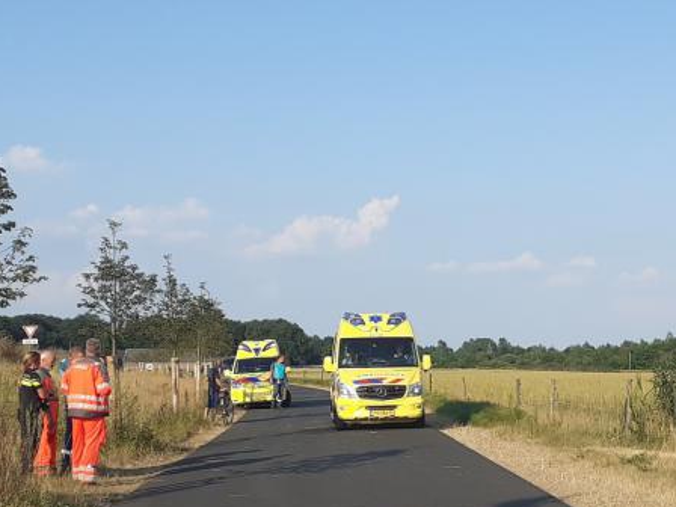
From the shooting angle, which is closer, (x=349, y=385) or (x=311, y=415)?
(x=349, y=385)

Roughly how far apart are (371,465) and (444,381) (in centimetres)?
4778

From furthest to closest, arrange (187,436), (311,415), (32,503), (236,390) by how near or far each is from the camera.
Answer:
(236,390)
(311,415)
(187,436)
(32,503)

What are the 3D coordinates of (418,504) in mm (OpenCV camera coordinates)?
(932, 2902, 12801)

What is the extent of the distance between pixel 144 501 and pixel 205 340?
39.0m

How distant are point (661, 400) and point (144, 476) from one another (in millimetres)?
11593

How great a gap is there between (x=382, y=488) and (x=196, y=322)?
109 ft

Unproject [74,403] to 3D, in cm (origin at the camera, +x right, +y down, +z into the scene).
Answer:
(-349, 200, 1509)

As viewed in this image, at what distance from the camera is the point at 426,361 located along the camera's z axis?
2564cm

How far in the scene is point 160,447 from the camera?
2126cm

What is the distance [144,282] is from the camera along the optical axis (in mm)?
37491

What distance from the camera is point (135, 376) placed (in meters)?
51.8

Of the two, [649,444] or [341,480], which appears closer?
[341,480]

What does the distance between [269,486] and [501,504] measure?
3654mm

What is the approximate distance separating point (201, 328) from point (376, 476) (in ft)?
111

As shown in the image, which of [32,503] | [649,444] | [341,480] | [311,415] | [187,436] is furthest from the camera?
[311,415]

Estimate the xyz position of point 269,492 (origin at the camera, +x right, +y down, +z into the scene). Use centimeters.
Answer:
(-88, 308, 1438)

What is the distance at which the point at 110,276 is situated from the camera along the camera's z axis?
108 ft

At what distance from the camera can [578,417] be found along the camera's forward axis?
27.9m

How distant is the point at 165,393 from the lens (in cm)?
3875

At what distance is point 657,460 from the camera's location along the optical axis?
1744cm

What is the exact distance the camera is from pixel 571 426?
2497cm

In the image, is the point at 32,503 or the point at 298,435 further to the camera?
the point at 298,435
